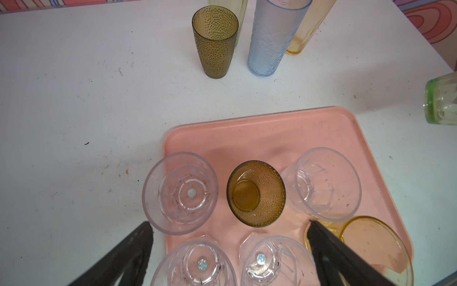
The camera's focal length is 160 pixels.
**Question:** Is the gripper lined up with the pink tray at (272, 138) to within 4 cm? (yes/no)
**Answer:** No.

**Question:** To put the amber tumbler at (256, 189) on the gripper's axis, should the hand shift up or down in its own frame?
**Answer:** In gripper coordinates, pointing straight at the amber tumbler at (256, 189) requires the gripper to move down.

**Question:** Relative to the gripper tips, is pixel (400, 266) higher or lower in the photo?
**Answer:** In the photo, pixel (400, 266) appears lower than the gripper tips.

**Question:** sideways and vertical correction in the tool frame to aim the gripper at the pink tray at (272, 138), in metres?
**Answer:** To line the gripper up with the pink tray at (272, 138) in its own frame, it should move 0.08 m right and 0.05 m down.

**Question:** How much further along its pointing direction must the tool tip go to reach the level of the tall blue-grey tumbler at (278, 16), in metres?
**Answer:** 0.22 m more.

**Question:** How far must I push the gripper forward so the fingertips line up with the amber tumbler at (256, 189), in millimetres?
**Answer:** Approx. 146 mm.

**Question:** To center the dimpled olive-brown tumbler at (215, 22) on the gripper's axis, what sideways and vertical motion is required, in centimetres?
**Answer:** Go 2 cm left and 14 cm up.

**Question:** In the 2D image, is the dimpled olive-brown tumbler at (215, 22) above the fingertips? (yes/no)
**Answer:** Yes.

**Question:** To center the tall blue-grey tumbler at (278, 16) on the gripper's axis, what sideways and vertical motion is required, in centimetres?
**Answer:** The gripper should go 7 cm right and 13 cm up.

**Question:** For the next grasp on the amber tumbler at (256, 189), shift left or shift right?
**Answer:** right

